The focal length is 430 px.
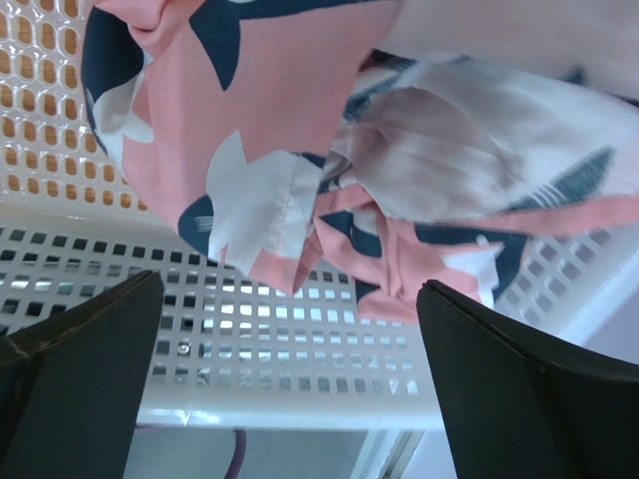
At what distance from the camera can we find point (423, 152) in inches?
5.95

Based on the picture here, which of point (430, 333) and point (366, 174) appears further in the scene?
point (366, 174)

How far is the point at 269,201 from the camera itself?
0.513 feet

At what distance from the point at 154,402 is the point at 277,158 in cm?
12.7

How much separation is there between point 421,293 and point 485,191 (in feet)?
0.135

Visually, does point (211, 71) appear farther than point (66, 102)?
No

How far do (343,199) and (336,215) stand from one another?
14 mm

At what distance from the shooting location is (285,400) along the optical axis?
0.689ft

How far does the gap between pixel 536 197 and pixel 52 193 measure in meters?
0.232

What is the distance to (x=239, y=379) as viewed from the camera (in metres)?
0.210

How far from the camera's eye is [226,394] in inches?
8.01

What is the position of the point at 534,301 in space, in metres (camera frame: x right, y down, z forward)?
(0.106, 0.031, 0.219)

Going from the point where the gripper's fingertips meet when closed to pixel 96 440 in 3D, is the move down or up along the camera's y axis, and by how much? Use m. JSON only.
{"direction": "down", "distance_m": 0.030}

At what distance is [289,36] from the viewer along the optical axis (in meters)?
0.112

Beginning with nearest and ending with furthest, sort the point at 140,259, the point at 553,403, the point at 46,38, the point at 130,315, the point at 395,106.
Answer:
the point at 553,403 < the point at 130,315 < the point at 395,106 < the point at 46,38 < the point at 140,259

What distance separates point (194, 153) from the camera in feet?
0.456

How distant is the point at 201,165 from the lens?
0.466 feet

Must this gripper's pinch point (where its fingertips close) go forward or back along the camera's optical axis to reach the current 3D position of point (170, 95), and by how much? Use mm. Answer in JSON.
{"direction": "back", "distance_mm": 21}

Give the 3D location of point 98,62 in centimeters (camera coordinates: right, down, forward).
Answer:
(-7.9, -6.3, 14.6)

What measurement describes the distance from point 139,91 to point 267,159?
1.94 inches

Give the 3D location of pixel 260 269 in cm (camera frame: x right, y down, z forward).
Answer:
(-2.5, 1.3, 17.8)

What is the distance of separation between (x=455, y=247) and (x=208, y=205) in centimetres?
9.5

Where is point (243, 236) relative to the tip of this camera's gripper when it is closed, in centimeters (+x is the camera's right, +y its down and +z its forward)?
(-1.9, -1.8, 1.7)

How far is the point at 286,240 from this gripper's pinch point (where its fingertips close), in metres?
0.025

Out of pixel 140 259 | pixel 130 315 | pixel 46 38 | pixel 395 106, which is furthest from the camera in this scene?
pixel 140 259

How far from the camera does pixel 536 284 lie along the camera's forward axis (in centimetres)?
21.7
